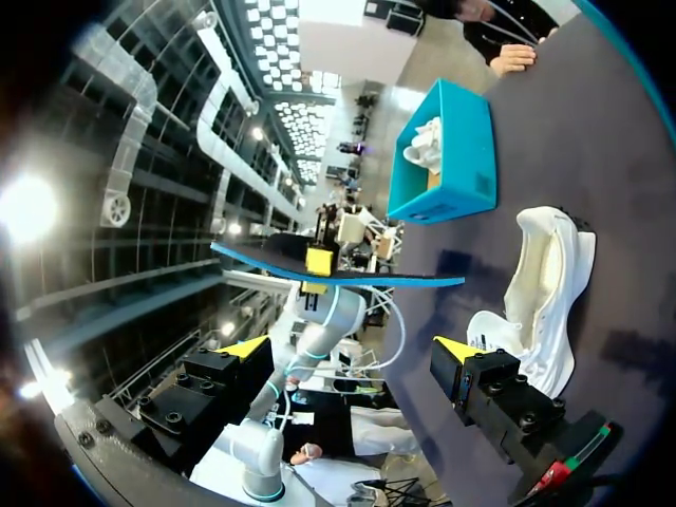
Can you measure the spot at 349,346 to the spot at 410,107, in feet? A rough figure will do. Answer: 16 ft
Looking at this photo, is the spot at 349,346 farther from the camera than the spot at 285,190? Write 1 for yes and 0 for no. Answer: 0
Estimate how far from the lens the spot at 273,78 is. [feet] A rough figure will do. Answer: 16 ft
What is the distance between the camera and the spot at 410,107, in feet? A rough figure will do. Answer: 11 ft
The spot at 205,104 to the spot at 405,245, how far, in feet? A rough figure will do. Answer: 17 ft
